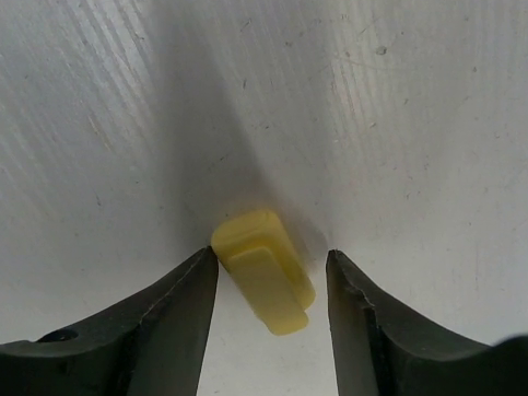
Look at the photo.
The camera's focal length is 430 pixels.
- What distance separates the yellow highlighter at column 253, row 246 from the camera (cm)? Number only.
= 13.2
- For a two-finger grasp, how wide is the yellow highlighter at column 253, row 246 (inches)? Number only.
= 0.8
